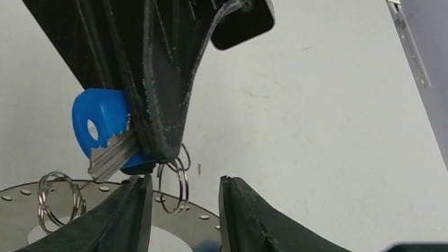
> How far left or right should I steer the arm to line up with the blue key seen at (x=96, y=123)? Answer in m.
0.021 m to the left
